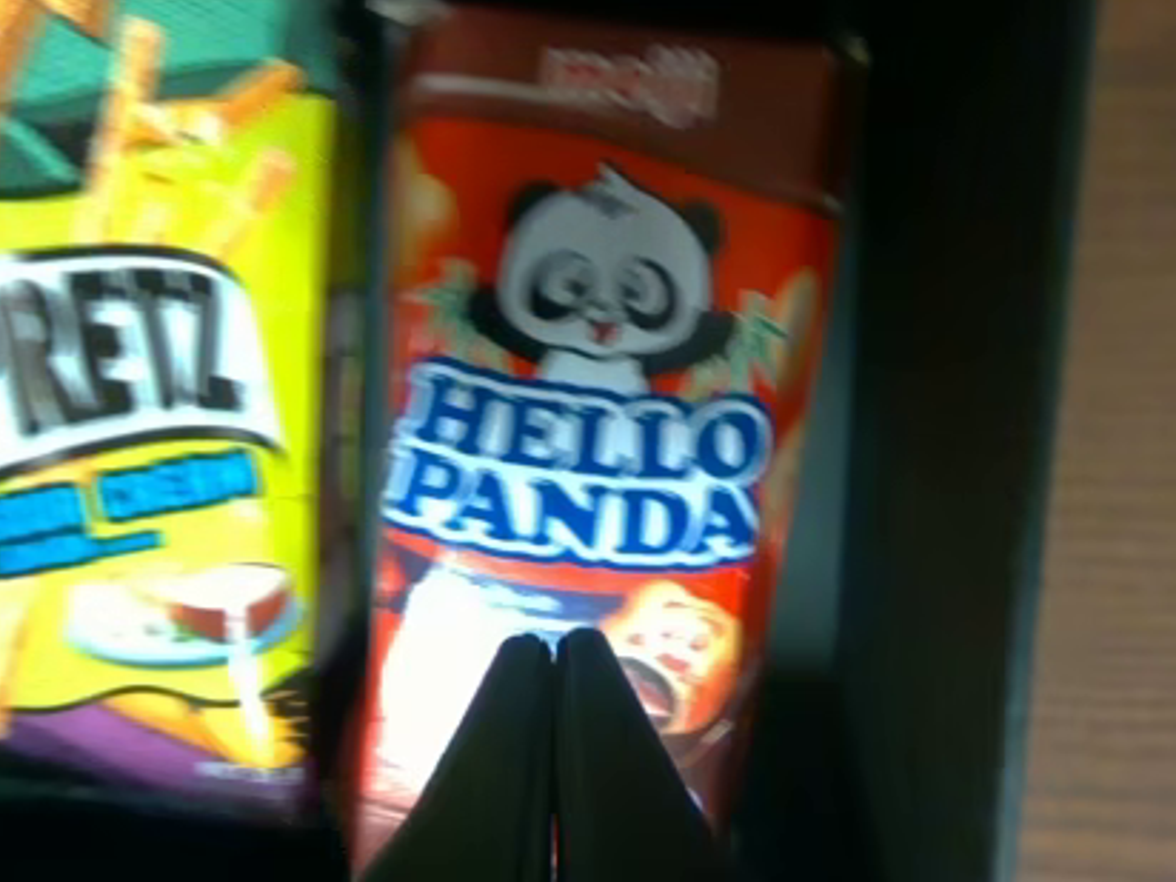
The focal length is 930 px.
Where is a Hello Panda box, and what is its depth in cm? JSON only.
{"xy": [615, 158], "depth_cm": 13.7}
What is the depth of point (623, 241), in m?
0.138
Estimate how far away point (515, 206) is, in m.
0.138
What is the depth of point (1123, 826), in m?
0.199
